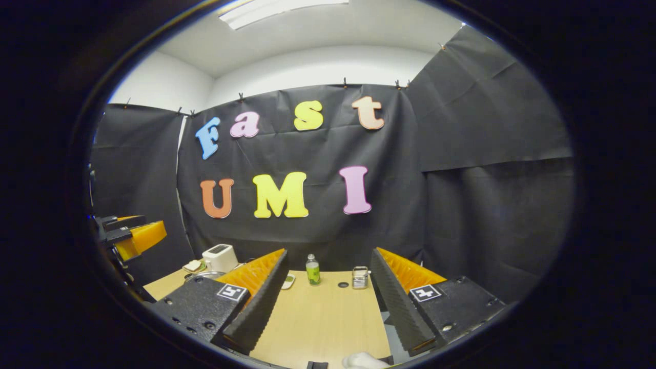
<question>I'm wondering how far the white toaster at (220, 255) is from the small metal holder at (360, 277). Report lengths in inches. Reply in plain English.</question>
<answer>The straight-line distance between the small metal holder at (360, 277) and the white toaster at (220, 255) is 30 inches.</answer>
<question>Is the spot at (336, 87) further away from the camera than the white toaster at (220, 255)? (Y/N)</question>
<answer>Y</answer>
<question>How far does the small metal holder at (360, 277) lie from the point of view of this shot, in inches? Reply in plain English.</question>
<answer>The camera sees the small metal holder at (360, 277) at a depth of 26 inches.</answer>
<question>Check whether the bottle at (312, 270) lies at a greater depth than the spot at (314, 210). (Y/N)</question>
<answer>N</answer>
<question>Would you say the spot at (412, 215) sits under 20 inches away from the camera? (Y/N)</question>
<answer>N</answer>
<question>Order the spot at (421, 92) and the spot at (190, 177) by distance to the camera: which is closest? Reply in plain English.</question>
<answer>Looking at the spot at (421, 92) and the spot at (190, 177), what sits nearer the lens is the spot at (421, 92).</answer>
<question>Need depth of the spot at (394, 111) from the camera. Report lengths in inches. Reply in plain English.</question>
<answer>The z-distance from the camera to the spot at (394, 111) is 36 inches.</answer>
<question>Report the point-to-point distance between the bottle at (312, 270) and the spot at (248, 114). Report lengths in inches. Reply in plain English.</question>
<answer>Taking depth into account, the bottle at (312, 270) and the spot at (248, 114) are 49 inches apart.</answer>
